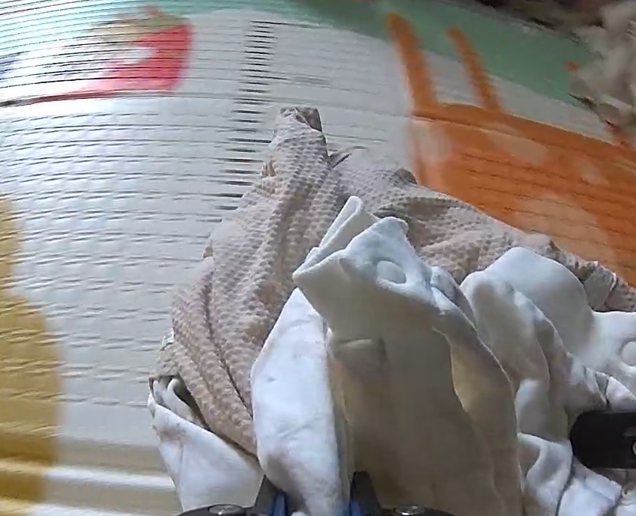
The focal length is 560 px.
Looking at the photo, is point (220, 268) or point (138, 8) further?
point (138, 8)

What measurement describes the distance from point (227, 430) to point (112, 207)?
203mm

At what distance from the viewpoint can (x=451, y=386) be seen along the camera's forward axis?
0.442 ft

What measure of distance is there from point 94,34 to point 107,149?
0.688 ft

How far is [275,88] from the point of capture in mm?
431

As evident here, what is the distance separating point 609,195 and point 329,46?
274 millimetres

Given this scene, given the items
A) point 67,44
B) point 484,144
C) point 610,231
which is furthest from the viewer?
point 67,44

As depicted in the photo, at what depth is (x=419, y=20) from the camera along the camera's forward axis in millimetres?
570

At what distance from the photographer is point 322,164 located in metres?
0.224

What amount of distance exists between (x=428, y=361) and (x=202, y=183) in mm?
233

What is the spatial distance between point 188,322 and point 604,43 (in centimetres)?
66.8

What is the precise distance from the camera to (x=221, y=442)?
15.1cm

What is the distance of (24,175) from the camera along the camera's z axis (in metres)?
0.329

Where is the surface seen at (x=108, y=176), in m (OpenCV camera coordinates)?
(-0.129, -0.054, 0.332)

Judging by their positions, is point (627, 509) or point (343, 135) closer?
point (627, 509)

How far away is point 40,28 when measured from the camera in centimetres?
49.5

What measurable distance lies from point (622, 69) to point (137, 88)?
49.6 cm

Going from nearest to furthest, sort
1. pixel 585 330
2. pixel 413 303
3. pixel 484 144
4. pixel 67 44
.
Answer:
pixel 413 303
pixel 585 330
pixel 484 144
pixel 67 44

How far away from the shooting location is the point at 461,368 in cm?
13.8

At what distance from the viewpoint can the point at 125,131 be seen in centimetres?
36.3

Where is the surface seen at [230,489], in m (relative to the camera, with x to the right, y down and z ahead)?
(-0.024, 0.062, 0.140)

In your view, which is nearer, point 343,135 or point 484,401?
point 484,401

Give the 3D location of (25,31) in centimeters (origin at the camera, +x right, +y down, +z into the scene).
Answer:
(-29.6, -24.5, 49.1)
